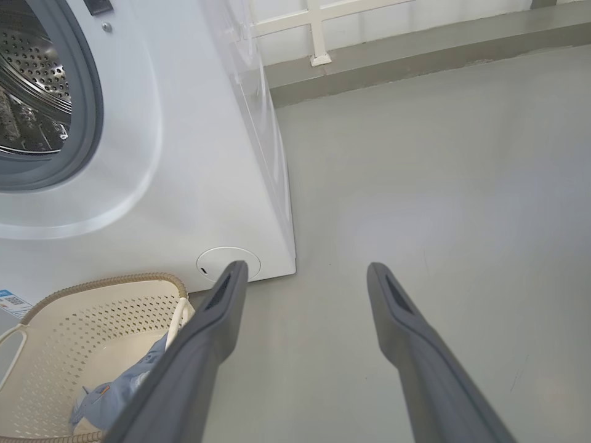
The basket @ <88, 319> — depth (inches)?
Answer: 19.6 in.
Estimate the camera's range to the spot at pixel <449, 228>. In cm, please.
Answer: 54.5 cm.
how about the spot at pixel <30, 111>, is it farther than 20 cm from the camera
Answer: Yep.
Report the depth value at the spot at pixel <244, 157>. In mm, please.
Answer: 349 mm.
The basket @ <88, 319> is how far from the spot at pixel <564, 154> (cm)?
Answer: 95.8 cm.
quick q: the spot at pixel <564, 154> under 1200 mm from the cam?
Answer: Yep.
